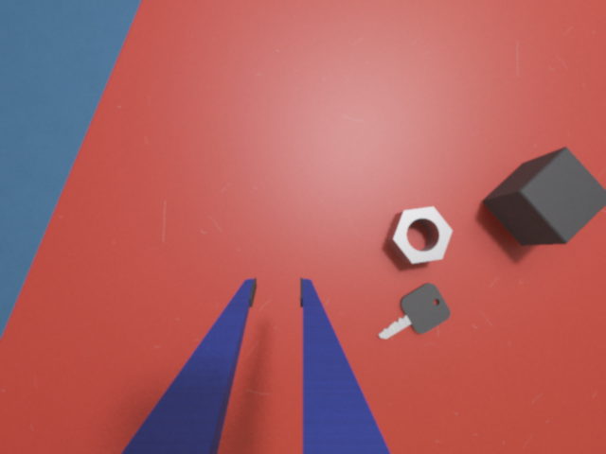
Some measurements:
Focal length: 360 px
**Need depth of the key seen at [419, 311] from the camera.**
23.1 cm

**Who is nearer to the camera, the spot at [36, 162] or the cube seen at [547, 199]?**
the cube seen at [547, 199]

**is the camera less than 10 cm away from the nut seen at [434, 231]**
no

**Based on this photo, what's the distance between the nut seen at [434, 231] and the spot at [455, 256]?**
2.6 cm

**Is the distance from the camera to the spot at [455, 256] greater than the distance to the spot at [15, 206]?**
no

